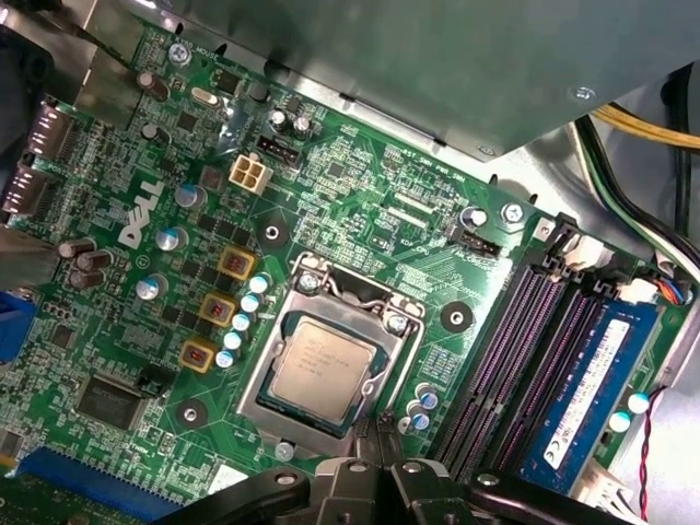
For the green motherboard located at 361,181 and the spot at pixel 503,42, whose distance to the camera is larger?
The green motherboard located at 361,181.
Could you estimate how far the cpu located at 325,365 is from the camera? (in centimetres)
Roughly 15.7 centimetres.
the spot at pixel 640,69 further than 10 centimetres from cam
No.
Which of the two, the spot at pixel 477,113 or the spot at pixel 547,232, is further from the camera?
The spot at pixel 547,232.
